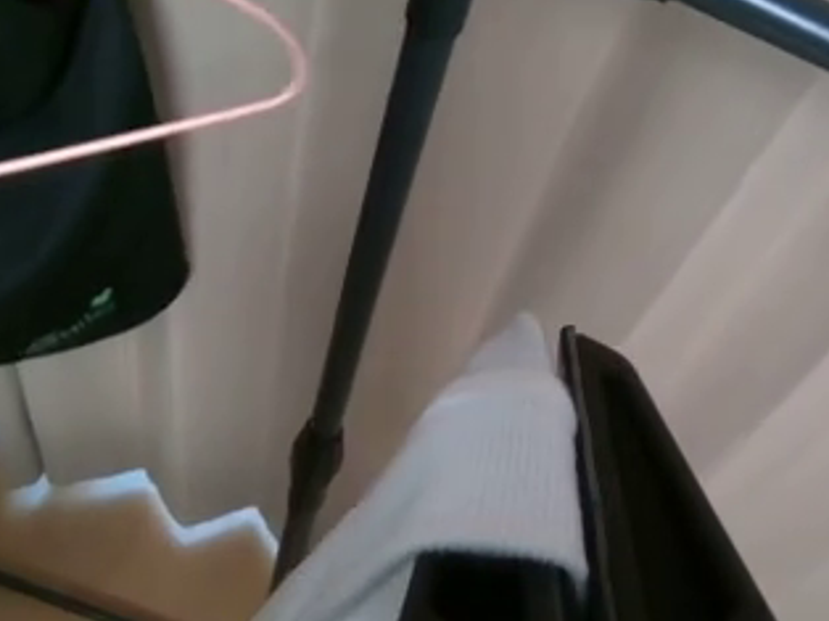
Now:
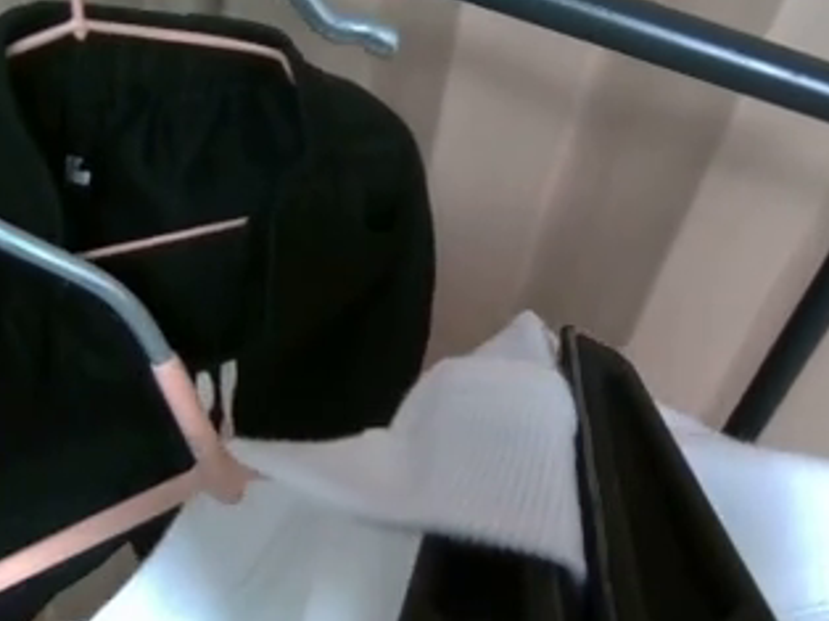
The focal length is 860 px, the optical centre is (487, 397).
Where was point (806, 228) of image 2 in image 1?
[589, 43]
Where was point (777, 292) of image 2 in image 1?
[566, 118]
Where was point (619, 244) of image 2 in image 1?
[390, 47]
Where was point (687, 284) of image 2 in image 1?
[468, 101]
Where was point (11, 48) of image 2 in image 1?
out of view
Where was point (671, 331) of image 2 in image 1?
[458, 156]
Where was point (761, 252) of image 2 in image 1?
[543, 68]
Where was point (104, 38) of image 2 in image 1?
out of view
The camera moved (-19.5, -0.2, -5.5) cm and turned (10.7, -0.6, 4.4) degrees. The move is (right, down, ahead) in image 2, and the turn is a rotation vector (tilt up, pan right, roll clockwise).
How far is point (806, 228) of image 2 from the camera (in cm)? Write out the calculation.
Match in image 1: (589, 43)
Lens distortion: small
With the camera's turn undone = (589, 43) rotated by (-10.7, 0.6, -4.4) degrees = (572, 212)
Parallax in x = 572 - 806 = -234 px
Pixels from centre = 572 - 487 = 85 px
Depth = (focal length · move right - pixels from centre · move ahead) / parallax = (860 · (-19.5) - 85 · (-5.5)) / (-234) = (-16770 - (-467.5)) / (-234) = -16302.5 / (-234) = 69.7 cm
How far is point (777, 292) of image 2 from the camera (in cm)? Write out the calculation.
Match in image 1: (566, 118)
Lens distortion: small
With the camera's turn undone = (566, 118) rotated by (-10.7, 0.6, -4.4) degrees = (557, 282)
Parallax in x = 557 - 777 = -220 px
Pixels from centre = 557 - 487 = 70 px
Depth = (focal length · move right - pixels from centre · move ahead) / parallax = (860 · (-19.5) - 70 · (-5.5)) / (-220) = (-16770 - (-385)) / (-220) = -16385 / (-220) = 74.5 cm
